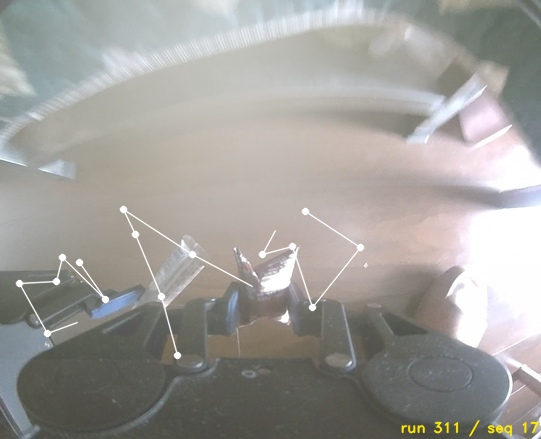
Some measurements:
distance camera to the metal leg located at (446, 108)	19.9 cm.
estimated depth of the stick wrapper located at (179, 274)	18.1 cm.
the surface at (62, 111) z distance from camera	20.9 cm.
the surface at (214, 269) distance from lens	31.0 cm.
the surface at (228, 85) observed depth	20.8 cm.
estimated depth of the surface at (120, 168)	32.8 cm.
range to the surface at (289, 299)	11.7 cm.
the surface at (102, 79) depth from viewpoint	12.1 cm.
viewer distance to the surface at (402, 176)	28.7 cm.
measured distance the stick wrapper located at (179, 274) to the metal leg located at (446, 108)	31.4 cm.
